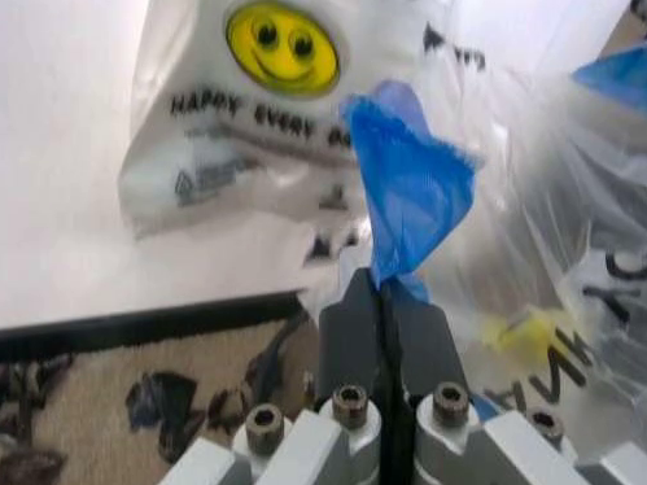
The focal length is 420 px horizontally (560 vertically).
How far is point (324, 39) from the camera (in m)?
0.405
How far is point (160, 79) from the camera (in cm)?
38.1
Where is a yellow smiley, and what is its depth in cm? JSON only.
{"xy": [278, 43], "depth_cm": 40.2}
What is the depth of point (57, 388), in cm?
53.0
